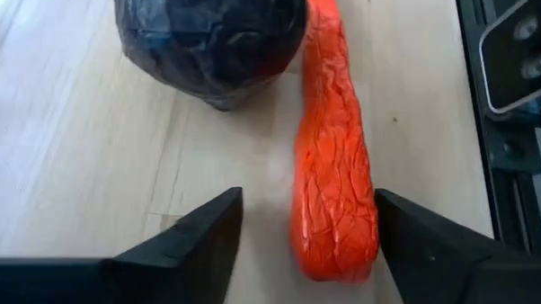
Operator: If the dark plum seen at (208, 36) were moved halfway toward the red chilli seen at (334, 168), would it then be right of the red chilli seen at (334, 168) in the camera's view?
Robot: No
Operator: Would a block dropped immediately to the image-right of the red chilli seen at (334, 168) crowd the space between the red chilli seen at (334, 168) and the dark plum seen at (208, 36)?
Robot: No
